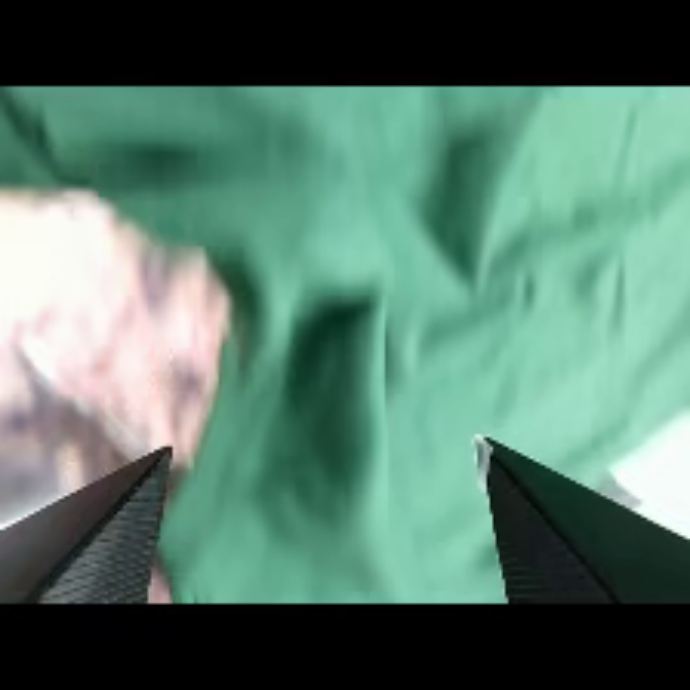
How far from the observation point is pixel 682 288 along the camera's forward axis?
496 mm

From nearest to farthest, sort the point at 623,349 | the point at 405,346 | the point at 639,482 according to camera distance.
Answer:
1. the point at 405,346
2. the point at 623,349
3. the point at 639,482

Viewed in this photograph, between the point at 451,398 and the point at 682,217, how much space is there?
0.199 meters

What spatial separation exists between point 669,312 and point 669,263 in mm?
51

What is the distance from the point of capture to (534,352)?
0.406 m

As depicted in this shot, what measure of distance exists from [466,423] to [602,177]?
0.142 m

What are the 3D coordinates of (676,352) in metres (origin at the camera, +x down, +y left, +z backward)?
(-0.003, -0.261, -0.544)

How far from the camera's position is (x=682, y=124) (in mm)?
393

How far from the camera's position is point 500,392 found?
0.402m

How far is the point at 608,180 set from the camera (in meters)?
0.373

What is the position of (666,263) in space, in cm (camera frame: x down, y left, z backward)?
(-5.9, -21.6, -46.2)

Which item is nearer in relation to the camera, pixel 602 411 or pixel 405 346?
pixel 405 346

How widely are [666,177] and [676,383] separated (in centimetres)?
22.4

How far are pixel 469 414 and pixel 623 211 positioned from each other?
0.450 ft

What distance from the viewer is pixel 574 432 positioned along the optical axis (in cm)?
49.7

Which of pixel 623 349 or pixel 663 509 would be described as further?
pixel 663 509

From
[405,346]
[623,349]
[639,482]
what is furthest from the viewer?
[639,482]

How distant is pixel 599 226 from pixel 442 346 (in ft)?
0.388

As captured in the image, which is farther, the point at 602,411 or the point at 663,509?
the point at 663,509

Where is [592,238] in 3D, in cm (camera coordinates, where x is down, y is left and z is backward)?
(-6.2, -14.3, -39.0)

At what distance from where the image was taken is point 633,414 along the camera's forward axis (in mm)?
551

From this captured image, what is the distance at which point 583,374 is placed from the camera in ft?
1.513

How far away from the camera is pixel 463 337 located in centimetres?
35.4
